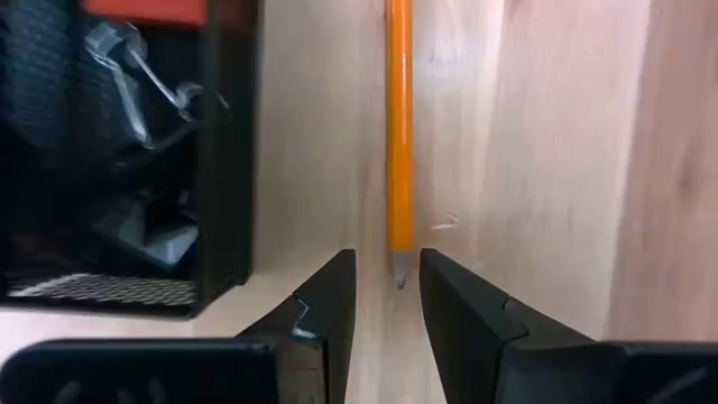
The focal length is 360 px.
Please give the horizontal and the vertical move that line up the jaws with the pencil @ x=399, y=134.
0.2 cm to the right and 3.8 cm up
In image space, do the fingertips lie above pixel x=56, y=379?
yes
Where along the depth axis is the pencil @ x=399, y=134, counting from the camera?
11.1 cm
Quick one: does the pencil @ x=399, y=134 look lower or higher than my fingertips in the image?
higher
